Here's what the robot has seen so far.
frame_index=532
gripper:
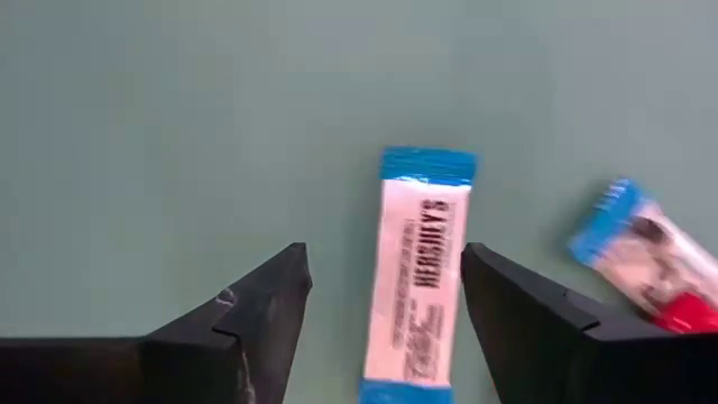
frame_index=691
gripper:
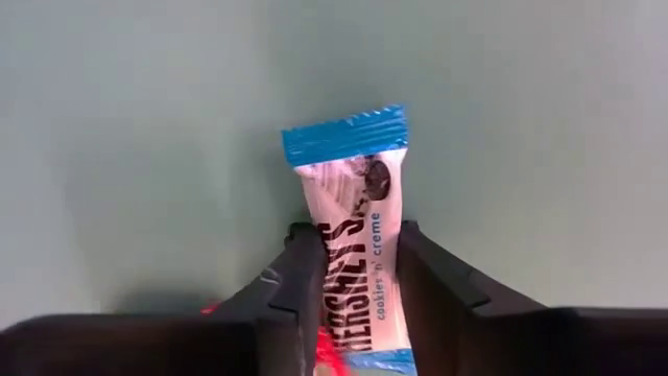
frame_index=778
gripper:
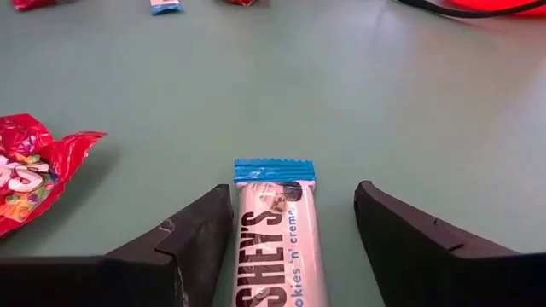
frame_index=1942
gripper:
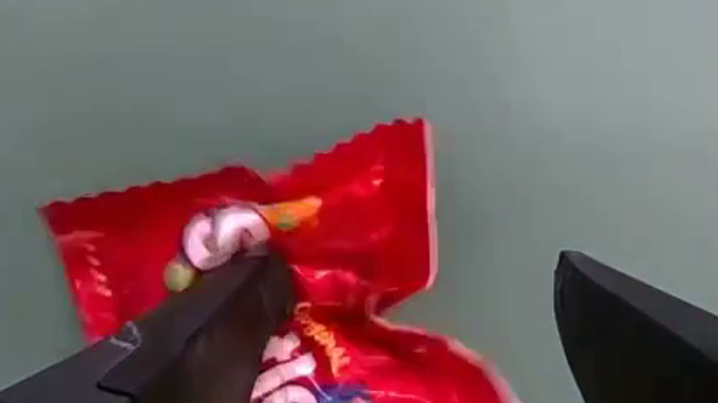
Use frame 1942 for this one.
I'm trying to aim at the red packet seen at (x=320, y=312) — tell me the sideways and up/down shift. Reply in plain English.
1.9 cm to the left and 0.3 cm down, then it's aligned.

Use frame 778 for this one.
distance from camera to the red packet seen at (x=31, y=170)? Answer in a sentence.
I'd estimate 10.5 cm.

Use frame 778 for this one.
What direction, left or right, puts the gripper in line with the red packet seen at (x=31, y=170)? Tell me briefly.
Should be left.

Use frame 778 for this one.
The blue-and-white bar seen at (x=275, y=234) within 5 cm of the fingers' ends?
Yes.

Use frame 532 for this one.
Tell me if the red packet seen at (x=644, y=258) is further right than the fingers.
Yes.

